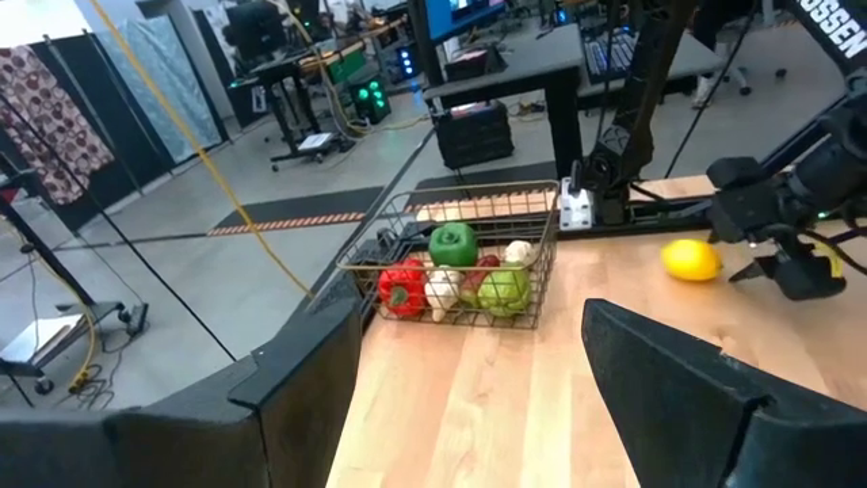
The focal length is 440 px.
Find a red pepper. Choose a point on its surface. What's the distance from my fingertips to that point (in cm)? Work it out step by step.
Where the fingertips would meet: pixel (477, 325), depth ≈ 11.0 cm
Red pepper: pixel (401, 282), depth ≈ 64.3 cm
Ahead = object depth - fingertip depth = 64.3 - 11.0 = 53.3 cm
Right of the fingertips ≈ -6.2 cm
Down from the fingertips ≈ 3.1 cm
Distance = √(ahead² + right² + down²) = √(53.3² + (-6.2)² + 3.1²) = 53.7 cm
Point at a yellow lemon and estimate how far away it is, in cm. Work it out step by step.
Position in the image: (691, 258)
Opposite edges: (691, 239), (691, 279)
Span in pixels = 279 - 239 = 40 px
Physical span ≈ 5.3 cm
Distance = focal length · physical span / span in pixels = 440 · 5.3 / 40 = 58.3 cm
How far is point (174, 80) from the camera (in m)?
5.663
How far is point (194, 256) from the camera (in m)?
3.290
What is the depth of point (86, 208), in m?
4.713
